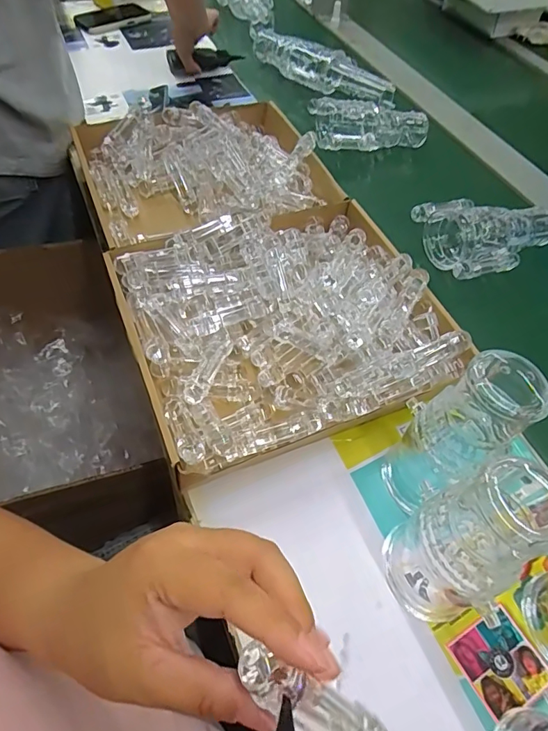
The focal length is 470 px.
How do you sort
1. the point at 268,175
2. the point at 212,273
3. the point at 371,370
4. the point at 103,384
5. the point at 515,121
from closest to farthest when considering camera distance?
1. the point at 371,370
2. the point at 212,273
3. the point at 268,175
4. the point at 103,384
5. the point at 515,121

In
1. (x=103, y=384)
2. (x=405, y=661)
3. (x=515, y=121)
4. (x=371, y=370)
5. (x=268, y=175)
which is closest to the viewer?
(x=405, y=661)

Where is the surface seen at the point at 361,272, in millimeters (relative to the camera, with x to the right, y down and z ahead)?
(96, -102, 513)

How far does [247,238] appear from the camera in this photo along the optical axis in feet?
1.712

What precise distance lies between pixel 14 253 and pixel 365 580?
680 mm

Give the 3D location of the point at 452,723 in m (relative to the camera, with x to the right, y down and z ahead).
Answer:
(0.129, 0.258, 0.337)

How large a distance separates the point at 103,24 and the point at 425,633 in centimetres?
120.6

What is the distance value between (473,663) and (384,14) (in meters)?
1.782

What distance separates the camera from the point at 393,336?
0.477 metres

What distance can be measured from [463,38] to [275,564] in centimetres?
146.6

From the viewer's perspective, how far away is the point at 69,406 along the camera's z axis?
0.756 metres

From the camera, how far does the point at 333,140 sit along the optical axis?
2.364 ft

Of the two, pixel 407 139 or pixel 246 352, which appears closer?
pixel 246 352

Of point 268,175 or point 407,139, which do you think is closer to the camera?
point 268,175

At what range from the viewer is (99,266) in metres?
0.795

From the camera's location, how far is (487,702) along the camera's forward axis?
346mm

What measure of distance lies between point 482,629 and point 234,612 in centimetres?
29.2

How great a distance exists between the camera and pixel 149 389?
417 mm

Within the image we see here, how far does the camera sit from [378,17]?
1.510 metres

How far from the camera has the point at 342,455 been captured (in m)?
0.451

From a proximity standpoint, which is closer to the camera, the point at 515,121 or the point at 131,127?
the point at 131,127

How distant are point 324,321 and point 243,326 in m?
0.086

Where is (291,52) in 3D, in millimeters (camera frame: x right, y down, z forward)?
(33, -599, 893)
